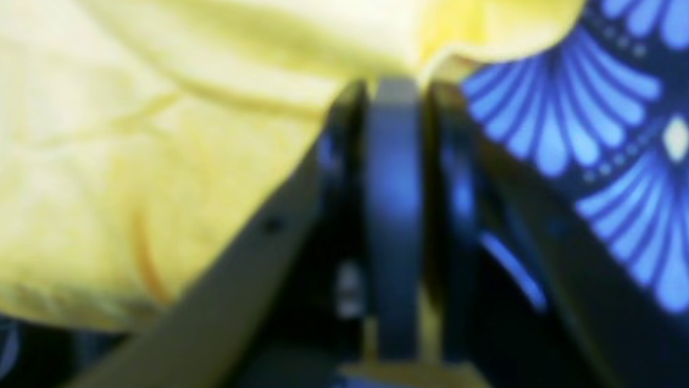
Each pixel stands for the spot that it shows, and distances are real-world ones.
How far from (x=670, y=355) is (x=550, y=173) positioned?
4.9 centimetres

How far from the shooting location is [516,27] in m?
0.106

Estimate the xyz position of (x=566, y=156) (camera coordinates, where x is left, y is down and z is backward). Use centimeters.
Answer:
(-3.6, -0.6, -10.6)

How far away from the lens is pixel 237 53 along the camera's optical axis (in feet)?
0.445

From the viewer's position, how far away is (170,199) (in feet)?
0.512

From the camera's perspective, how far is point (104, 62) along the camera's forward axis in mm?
163

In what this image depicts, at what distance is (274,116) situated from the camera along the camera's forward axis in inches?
5.19

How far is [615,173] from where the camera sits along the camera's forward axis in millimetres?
102

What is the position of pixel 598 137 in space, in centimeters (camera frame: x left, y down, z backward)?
(-4.1, -0.9, -10.3)

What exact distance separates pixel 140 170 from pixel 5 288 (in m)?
0.062

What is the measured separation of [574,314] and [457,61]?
0.173 feet

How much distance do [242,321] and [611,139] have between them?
0.065 metres

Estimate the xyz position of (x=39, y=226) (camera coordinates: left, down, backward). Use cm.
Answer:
(7.5, 0.8, -17.8)

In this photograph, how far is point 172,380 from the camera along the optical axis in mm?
64

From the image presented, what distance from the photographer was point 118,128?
162 millimetres

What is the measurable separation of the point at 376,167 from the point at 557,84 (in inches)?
1.40

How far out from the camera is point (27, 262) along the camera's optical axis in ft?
0.596
